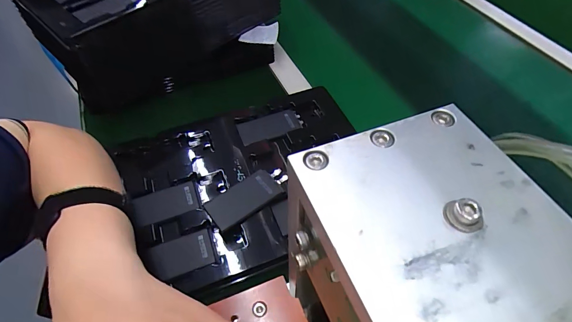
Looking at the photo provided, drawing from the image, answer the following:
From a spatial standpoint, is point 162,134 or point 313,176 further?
point 162,134

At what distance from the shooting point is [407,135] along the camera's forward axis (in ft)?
0.460

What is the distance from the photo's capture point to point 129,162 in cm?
43.2

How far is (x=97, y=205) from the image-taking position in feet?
0.852

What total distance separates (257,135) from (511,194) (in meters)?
0.361

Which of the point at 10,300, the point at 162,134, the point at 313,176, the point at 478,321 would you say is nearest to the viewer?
the point at 478,321

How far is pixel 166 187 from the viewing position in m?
0.409

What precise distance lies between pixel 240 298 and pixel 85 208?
0.136 meters

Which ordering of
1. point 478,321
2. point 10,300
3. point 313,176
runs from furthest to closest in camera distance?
point 10,300 → point 313,176 → point 478,321

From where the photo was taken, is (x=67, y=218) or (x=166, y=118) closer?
(x=67, y=218)

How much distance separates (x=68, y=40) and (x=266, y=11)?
12.66 inches

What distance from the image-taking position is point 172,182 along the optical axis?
0.412 metres

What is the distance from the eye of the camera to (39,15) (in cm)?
41.4

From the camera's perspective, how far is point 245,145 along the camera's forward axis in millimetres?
447

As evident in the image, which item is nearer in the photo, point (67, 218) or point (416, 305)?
point (416, 305)

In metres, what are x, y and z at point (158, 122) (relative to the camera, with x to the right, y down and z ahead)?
(-0.194, -0.058, 0.514)

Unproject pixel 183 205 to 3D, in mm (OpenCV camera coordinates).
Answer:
(-118, 51, 389)

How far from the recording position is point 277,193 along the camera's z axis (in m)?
0.388

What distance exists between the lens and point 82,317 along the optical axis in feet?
0.627

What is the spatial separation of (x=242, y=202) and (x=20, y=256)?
21.5cm

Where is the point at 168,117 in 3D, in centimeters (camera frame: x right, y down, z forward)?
(-17.6, -6.5, 50.6)

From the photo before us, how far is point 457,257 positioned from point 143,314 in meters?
0.165
